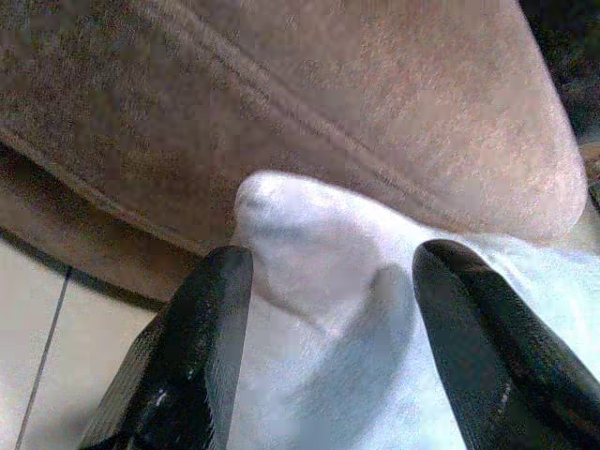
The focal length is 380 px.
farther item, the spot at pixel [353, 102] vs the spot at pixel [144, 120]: the spot at pixel [144, 120]
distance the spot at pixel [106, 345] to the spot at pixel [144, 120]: 12.0 inches
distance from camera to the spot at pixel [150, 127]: 6.3 inches
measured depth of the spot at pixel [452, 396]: 3.4 inches
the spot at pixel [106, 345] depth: 14.9 inches
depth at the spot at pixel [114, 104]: 6.0 inches
